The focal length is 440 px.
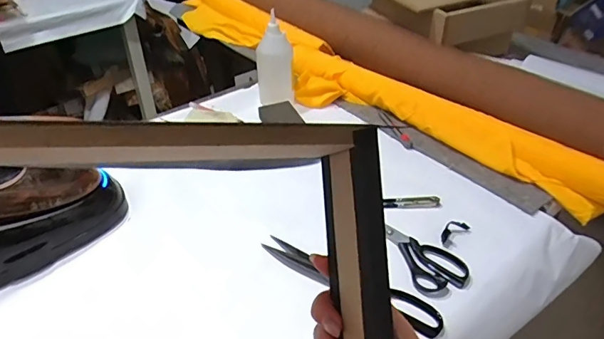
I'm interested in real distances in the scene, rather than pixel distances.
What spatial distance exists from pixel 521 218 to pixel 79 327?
63.8 centimetres

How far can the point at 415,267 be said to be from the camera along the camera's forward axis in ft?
1.983

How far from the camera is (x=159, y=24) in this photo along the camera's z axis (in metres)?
1.968

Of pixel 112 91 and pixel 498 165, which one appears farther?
pixel 112 91

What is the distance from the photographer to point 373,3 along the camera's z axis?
3.841ft

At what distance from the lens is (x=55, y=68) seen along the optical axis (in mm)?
2071

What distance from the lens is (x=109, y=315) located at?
1.826ft

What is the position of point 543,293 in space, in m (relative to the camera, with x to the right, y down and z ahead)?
(0.338, 0.173, 0.621)

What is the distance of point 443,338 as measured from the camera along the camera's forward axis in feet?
1.752

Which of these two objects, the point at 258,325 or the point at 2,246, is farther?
the point at 2,246

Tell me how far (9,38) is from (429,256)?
5.004 ft

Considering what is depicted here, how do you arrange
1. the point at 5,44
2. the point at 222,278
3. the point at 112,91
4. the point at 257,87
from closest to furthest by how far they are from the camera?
the point at 222,278 < the point at 257,87 < the point at 5,44 < the point at 112,91

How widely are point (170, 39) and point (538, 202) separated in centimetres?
177.6

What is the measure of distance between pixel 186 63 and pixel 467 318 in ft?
6.122

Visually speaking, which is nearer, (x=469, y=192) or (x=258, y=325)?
(x=258, y=325)

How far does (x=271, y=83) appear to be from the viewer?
95.0cm

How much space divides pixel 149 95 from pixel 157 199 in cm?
130.1

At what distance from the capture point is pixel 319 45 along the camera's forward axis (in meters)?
1.081

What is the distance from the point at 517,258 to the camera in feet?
2.052

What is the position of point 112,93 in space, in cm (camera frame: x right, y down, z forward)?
(-81.4, -32.7, 190.5)

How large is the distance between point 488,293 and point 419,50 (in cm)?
56.2

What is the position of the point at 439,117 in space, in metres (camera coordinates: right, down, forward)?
(0.255, -0.096, 0.819)

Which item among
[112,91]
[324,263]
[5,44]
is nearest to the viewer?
[324,263]
